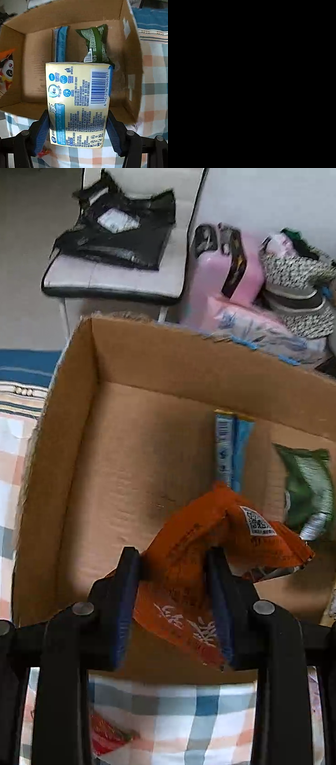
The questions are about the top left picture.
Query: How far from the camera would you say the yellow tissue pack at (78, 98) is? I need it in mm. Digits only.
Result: 95
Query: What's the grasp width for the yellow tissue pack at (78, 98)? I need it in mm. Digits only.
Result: 59
